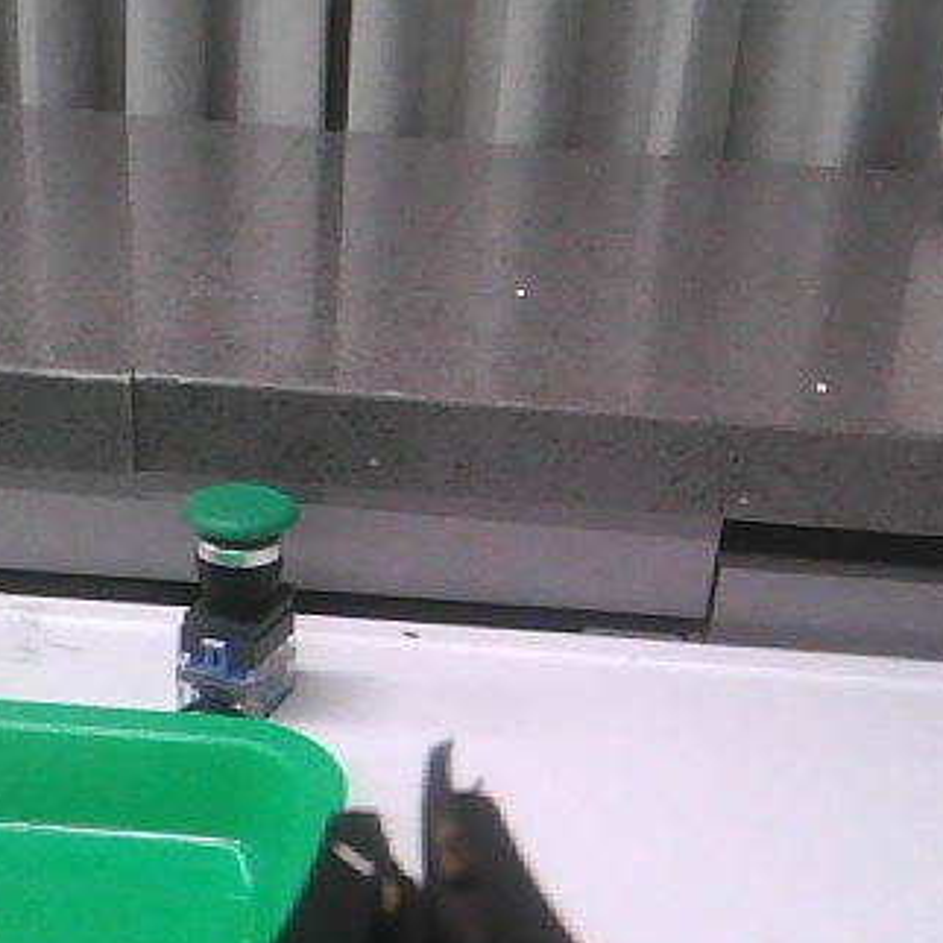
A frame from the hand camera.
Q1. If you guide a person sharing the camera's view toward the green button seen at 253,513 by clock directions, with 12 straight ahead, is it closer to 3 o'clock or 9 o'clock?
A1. 9 o'clock

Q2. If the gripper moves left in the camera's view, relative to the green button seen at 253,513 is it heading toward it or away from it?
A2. toward it

